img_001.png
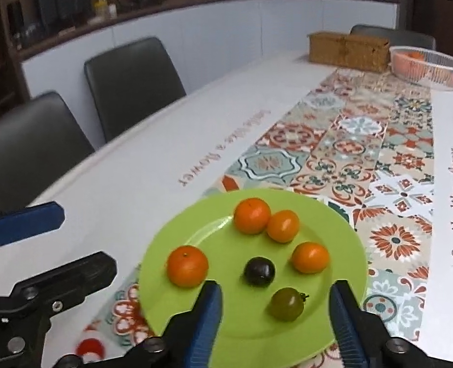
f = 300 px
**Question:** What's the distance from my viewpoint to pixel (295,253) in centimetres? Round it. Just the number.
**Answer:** 27

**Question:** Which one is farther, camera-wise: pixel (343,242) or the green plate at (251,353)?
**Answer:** pixel (343,242)

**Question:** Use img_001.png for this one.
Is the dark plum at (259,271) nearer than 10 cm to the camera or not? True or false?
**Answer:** False

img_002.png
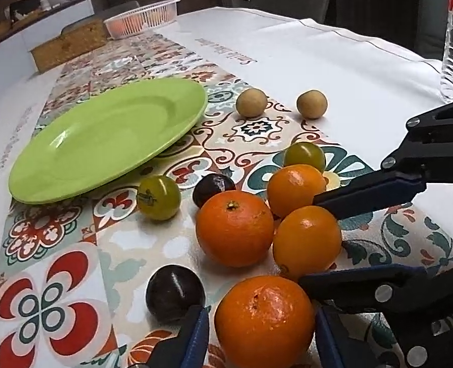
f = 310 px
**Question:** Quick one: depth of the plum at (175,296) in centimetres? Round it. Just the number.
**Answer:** 13

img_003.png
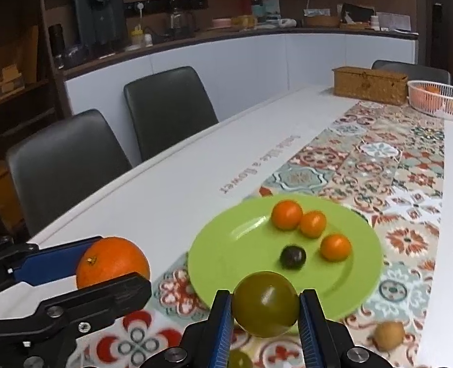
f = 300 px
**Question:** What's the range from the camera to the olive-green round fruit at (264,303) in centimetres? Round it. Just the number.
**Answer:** 10

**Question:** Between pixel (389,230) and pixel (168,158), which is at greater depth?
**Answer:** pixel (168,158)

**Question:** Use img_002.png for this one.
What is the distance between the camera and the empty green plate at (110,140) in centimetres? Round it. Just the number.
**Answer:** 30

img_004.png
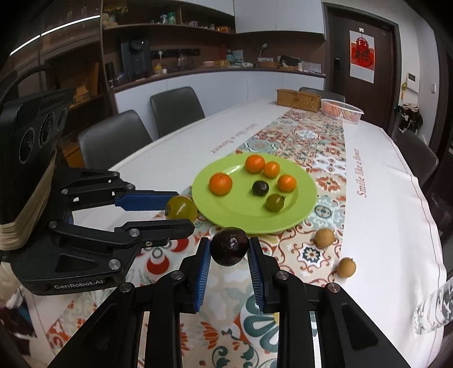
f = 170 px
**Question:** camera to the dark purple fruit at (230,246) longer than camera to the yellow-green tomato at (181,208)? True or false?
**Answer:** False

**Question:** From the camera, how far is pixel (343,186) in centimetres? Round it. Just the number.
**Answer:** 31

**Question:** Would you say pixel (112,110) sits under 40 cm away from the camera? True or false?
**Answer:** False

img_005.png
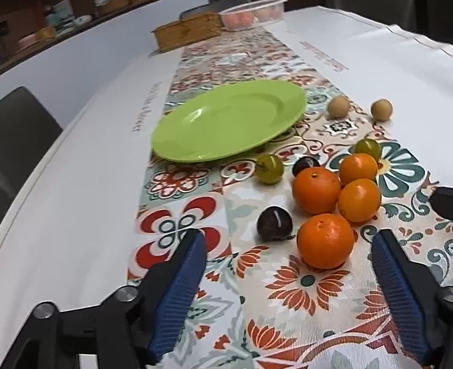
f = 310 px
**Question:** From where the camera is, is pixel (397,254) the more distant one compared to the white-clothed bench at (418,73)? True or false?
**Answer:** False

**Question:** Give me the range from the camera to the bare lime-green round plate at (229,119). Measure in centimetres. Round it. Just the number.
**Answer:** 43

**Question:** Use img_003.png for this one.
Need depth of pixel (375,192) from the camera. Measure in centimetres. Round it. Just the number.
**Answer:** 43

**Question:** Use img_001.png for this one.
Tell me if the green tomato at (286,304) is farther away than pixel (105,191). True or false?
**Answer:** False

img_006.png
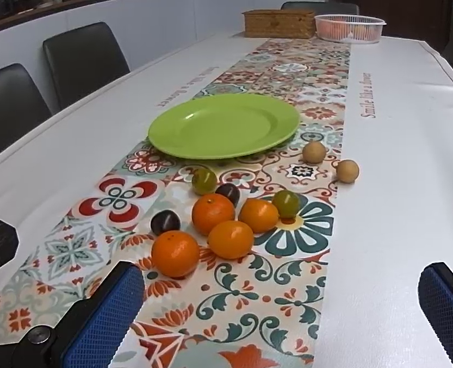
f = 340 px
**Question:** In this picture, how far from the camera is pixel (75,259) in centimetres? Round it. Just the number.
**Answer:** 30

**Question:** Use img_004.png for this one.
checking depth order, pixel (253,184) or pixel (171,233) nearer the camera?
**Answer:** pixel (171,233)

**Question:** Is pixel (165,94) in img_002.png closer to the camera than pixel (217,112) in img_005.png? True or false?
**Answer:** True

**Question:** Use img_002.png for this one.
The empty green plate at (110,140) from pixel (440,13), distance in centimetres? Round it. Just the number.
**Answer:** 143

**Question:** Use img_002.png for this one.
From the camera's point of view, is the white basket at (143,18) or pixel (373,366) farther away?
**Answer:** white basket at (143,18)

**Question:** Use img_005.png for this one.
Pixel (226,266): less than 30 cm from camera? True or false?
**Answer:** True

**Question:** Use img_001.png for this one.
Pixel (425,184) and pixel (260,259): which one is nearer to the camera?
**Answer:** pixel (260,259)

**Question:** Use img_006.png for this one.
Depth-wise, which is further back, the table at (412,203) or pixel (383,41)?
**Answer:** pixel (383,41)

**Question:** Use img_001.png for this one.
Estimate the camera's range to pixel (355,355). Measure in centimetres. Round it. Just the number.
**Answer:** 7

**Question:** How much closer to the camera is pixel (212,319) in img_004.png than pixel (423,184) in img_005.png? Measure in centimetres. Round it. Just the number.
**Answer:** 8

